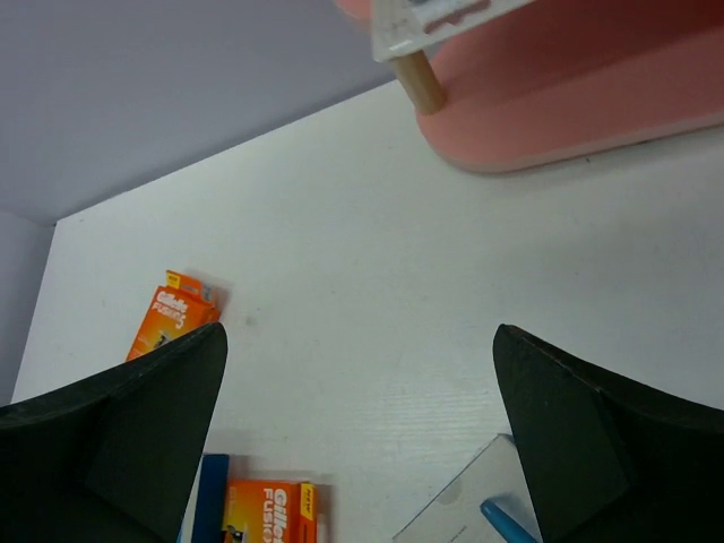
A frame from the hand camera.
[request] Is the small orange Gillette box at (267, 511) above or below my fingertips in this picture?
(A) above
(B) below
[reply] B
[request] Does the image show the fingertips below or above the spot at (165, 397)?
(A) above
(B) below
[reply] A
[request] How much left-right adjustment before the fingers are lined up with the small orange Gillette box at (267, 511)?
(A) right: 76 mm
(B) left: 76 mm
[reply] B
